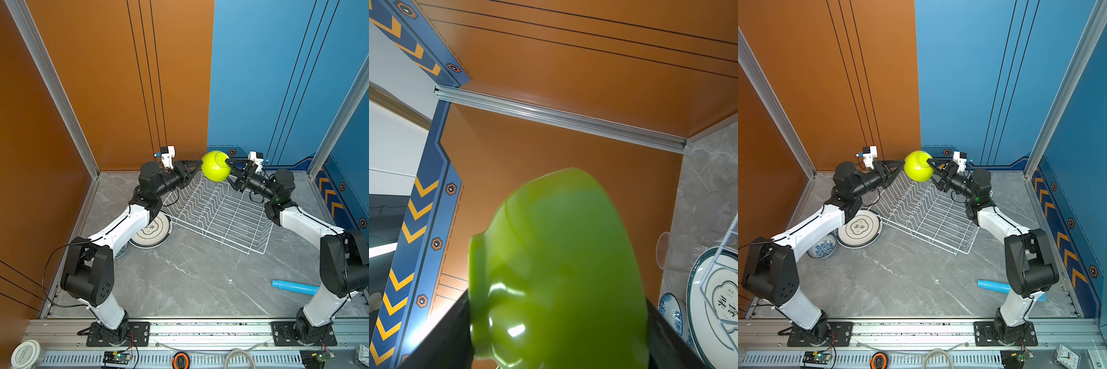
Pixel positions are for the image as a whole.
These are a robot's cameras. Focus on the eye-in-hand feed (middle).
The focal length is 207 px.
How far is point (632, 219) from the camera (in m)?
0.735
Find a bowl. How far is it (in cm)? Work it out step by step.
Position in the image: (553, 255)
Edge pixels: (468, 268), (639, 268)
Span in the image = 639 − 468 = 171 px
Physical span ≈ 6.6 cm
Distance = focal length × physical span ÷ span in the image = 207 × 6.6 ÷ 171 = 8.0 cm
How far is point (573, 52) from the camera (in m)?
0.461
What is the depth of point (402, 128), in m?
1.929
